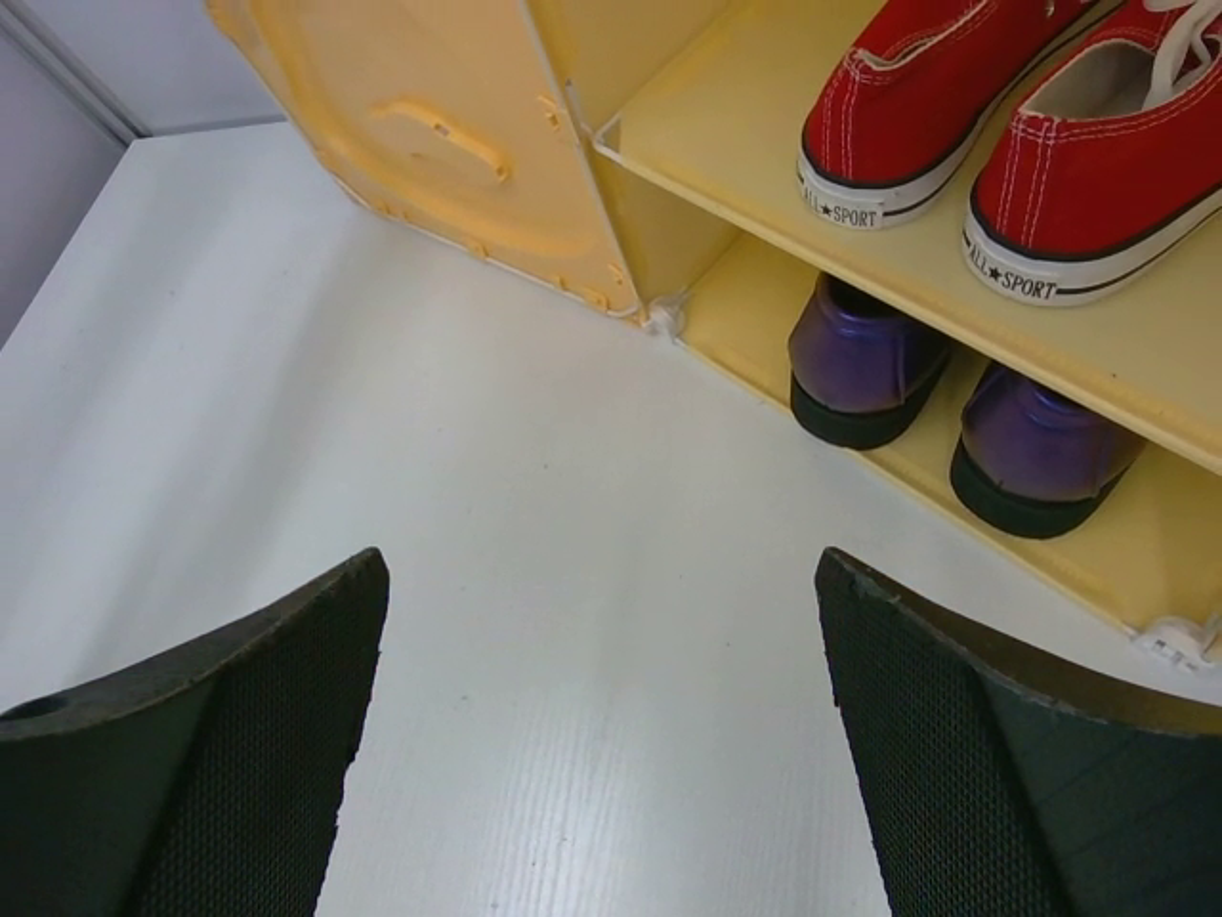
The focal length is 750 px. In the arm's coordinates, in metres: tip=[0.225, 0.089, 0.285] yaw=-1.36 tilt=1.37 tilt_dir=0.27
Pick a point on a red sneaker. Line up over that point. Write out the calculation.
Red sneaker: pixel (898, 119)
Spot straight below the gripper: (761, 746)
Error right in the picture ≈ 0.093 m
Error up in the picture ≈ 0.187 m
Picture right, in the arm's axes = (cos(yaw), sin(yaw)) = (cos(-1.36), sin(-1.36)) = (0.209, -0.978)
Picture up, in the arm's axes = (-sin(yaw), cos(yaw)) = (0.978, 0.209)
Move = error right * picture right + error up * picture up = 0.093 * (0.209, -0.978) + 0.187 * (0.978, 0.209) = (0.202, -0.052) m
Target = tip + move = (0.225, 0.089) + (0.202, -0.052) = (0.427, 0.037) m
Length of the move = sqrt(0.202^2 + (-0.052)^2) = 0.209 m
Lined up before moving (within 0.02 m)? 0.209 >= 0.02, so no
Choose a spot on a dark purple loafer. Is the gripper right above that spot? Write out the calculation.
Dark purple loafer: pixel (867, 363)
Spot straight below the gripper: (761, 746)
Error right in the picture ≈ 0.080 m
Error up in the picture ≈ 0.166 m
Picture right, in the arm's axes = (cos(yaw), sin(yaw)) = (cos(-1.36), sin(-1.36)) = (0.209, -0.978)
Picture up, in the arm's axes = (-sin(yaw), cos(yaw)) = (0.978, 0.209)
Move = error right * picture right + error up * picture up = 0.080 * (0.209, -0.978) + 0.166 * (0.978, 0.209) = (0.179, -0.044) m
Target = tip + move = (0.225, 0.089) + (0.179, -0.044) = (0.404, 0.045) m
Length of the move = sqrt(0.179^2 + (-0.044)^2) = 0.184 m
Lined up (within 0.02 m)? 0.184 >= 0.02, so no
